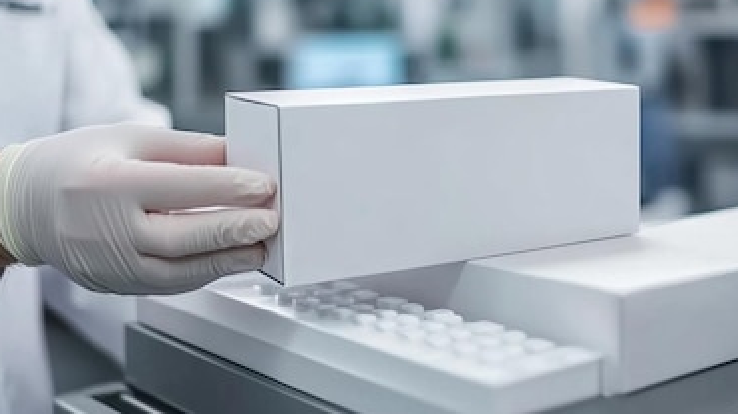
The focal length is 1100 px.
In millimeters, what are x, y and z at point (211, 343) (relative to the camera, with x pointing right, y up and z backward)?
(-110, -96, -777)

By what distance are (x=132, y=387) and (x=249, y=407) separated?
0.20 meters

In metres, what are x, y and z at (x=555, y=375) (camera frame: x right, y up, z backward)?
(0.10, -0.09, -0.57)

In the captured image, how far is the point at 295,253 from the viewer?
0.65 m

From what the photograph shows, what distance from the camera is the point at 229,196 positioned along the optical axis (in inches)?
26.3

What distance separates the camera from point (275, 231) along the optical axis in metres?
0.66

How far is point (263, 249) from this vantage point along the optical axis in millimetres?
695

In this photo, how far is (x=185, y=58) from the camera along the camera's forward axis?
570 centimetres

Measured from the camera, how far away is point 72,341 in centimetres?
180

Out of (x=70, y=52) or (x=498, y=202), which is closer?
(x=498, y=202)

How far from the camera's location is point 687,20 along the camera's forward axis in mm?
3352

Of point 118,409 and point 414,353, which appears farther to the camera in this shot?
point 118,409

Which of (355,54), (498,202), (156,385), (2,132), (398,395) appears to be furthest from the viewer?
(355,54)

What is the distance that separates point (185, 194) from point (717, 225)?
39cm

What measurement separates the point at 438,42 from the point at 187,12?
4.93 ft

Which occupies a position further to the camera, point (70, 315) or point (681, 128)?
point (681, 128)

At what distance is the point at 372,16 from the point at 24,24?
5.69m

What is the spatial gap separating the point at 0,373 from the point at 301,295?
518mm

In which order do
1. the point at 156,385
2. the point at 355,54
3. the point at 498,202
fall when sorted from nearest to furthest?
the point at 498,202 → the point at 156,385 → the point at 355,54

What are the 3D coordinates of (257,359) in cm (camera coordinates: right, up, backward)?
(-7, -10, -72)

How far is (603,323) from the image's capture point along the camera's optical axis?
1.94 ft

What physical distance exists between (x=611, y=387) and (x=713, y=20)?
286 centimetres

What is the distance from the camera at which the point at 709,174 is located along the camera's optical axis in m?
3.24
